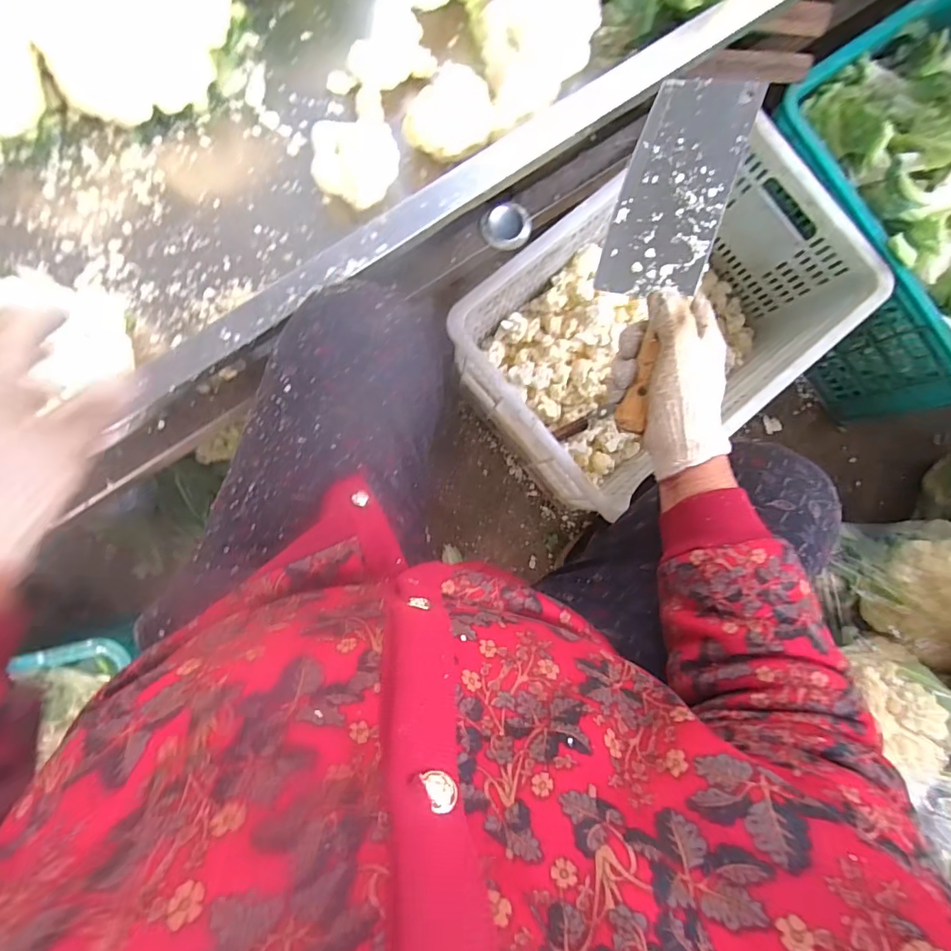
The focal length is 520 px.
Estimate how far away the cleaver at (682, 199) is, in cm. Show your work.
Endpoints: (715, 78), (641, 296)
Real span ~ 19.7 cm
Span in pixels = sqrt((715 - 641)**2 + (296 - 78)**2) = 230 px
Distance = focal length * real span / span in pixels = 520 * 19.7 / 230 = 44.5 cm
